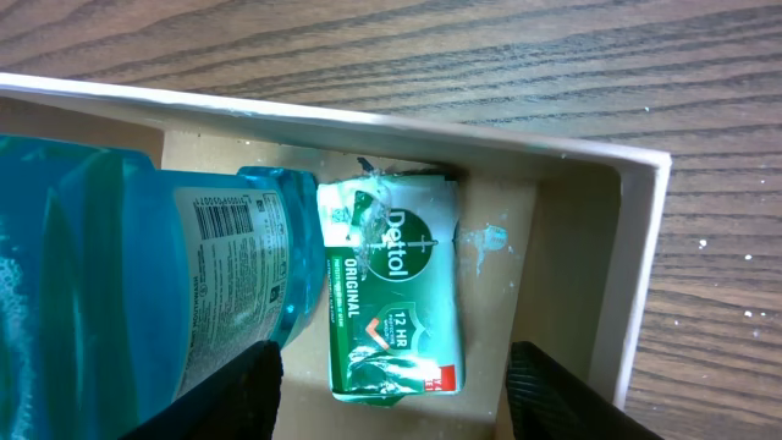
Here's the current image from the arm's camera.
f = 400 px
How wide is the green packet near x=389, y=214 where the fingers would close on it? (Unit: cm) ~4.8 cm.
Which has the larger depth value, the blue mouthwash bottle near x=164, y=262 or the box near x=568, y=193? The box.
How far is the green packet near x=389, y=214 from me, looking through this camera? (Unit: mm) ~148 mm.
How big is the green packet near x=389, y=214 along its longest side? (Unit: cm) ~8.8 cm.
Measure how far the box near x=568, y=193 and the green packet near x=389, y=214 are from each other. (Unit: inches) ~2.4 in.
